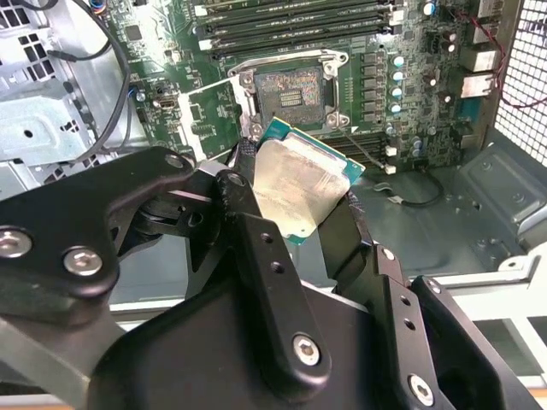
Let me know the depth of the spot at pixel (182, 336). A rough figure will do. It's about 6 centimeters away.
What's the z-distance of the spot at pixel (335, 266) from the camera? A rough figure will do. 13 centimeters, roughly.
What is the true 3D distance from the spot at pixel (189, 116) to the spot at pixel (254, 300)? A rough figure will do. Somewhere around 23 centimeters.
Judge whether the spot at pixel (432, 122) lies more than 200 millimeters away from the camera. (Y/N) Y
